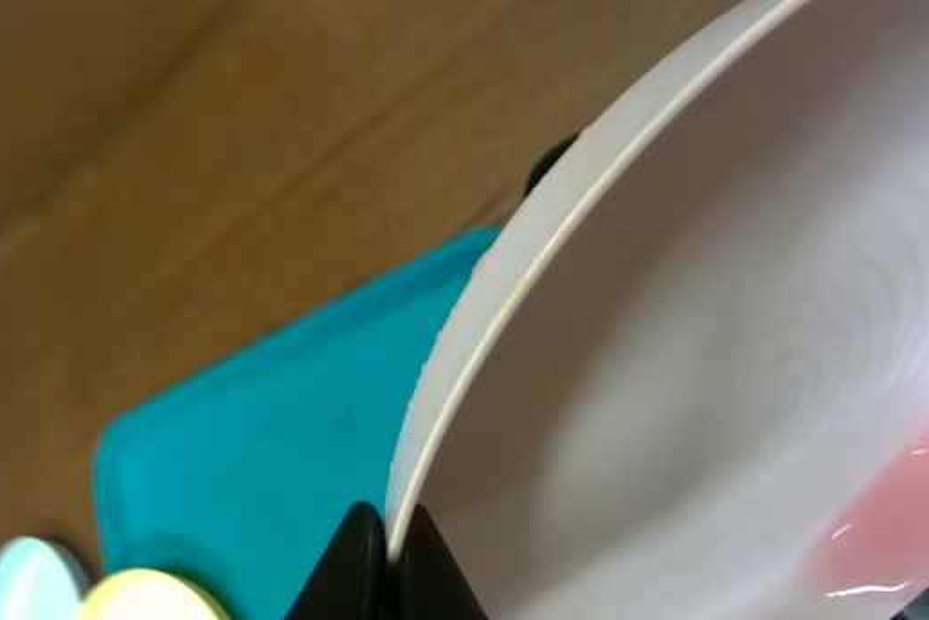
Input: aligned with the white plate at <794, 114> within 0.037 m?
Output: no
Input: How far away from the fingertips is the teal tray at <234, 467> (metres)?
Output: approximately 0.332 m
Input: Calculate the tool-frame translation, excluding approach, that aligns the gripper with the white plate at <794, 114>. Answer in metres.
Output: 0.064 m to the right, then 0.062 m up
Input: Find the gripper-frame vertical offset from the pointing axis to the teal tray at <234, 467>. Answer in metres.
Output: 0.193 m down
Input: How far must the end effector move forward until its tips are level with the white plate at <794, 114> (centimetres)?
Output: approximately 2.5 cm
